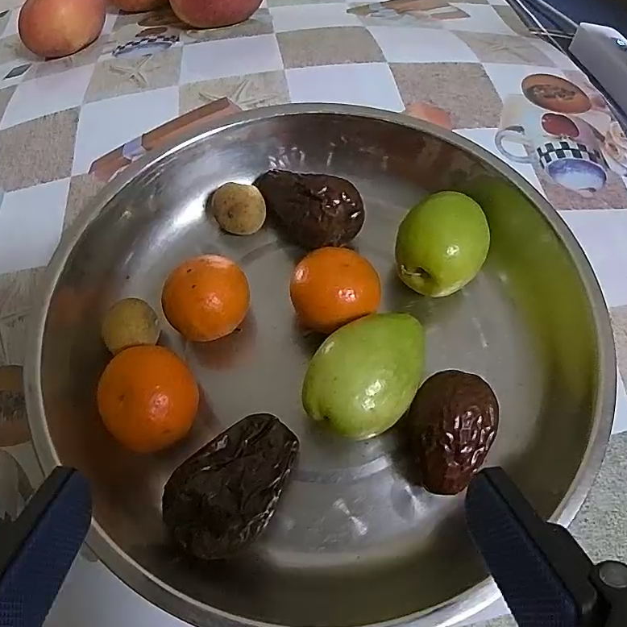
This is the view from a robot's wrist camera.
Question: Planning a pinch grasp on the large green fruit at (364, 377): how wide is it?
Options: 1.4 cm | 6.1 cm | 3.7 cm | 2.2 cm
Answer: 3.7 cm

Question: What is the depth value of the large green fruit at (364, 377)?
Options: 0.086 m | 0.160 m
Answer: 0.160 m

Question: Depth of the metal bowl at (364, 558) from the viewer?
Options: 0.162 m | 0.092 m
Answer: 0.162 m

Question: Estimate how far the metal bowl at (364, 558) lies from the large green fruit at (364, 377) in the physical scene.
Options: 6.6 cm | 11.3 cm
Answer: 6.6 cm

